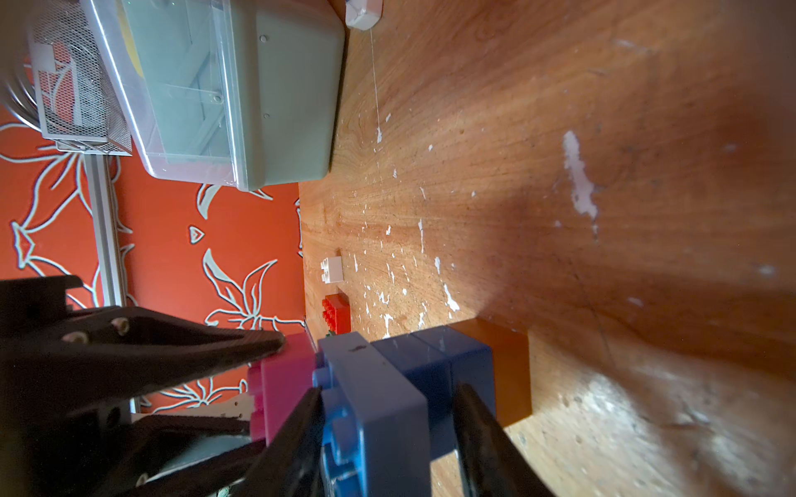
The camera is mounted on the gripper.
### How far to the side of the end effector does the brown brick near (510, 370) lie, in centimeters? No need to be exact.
5 centimeters right

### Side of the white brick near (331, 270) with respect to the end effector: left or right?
left

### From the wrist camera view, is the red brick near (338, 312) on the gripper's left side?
yes

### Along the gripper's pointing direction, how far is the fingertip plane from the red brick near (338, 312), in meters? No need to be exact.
0.22 meters

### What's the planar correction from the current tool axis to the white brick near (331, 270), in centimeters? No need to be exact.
8 centimeters left, 11 centimeters down

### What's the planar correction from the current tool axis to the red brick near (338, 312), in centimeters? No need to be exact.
7 centimeters left, 15 centimeters down

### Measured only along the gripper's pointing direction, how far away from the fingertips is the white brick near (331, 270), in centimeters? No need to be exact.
26 centimeters

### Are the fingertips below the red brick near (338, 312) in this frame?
yes

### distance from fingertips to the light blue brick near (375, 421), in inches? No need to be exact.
1 inch

